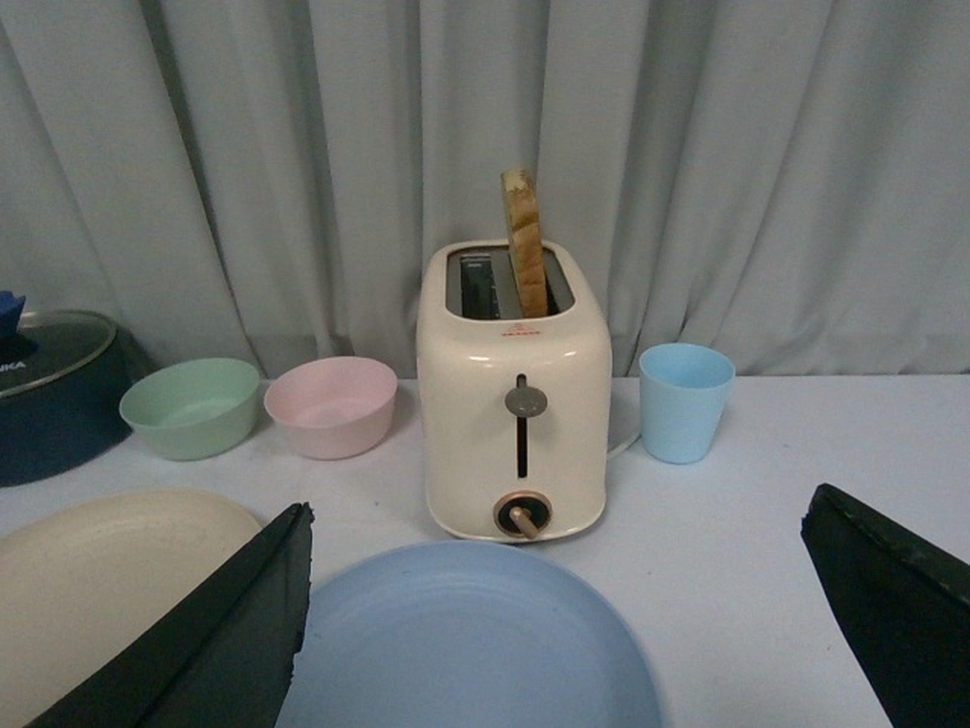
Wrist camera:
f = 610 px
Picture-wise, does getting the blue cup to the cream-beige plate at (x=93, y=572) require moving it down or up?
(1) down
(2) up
(1) down
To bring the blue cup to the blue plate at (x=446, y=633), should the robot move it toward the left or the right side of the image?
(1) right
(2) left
(2) left
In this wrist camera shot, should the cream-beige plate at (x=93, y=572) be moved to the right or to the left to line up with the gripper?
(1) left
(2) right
(2) right
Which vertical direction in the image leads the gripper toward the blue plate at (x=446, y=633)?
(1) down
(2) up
(1) down
